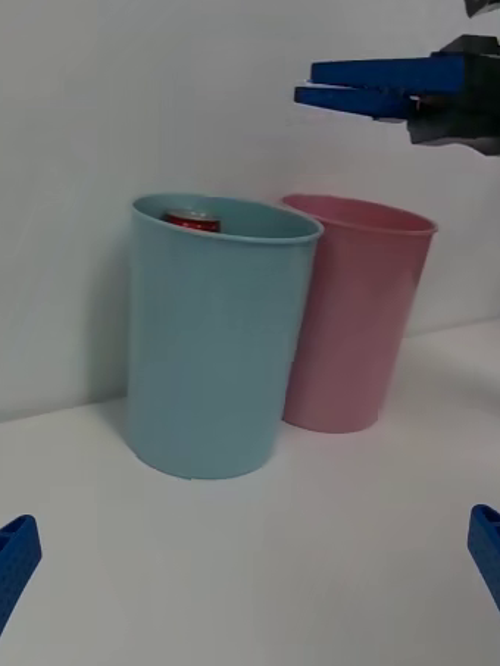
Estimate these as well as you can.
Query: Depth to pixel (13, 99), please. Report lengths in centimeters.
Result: Maybe 46.6 centimeters.
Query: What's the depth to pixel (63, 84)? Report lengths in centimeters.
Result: Looks like 48.2 centimeters.
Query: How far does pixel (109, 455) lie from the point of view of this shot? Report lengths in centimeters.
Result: Approximately 49.9 centimeters.
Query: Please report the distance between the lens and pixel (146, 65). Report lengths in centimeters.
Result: Approximately 51.5 centimeters.
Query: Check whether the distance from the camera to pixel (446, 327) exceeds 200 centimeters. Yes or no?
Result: No
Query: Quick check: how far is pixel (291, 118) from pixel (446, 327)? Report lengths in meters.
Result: My estimate is 0.456 meters.
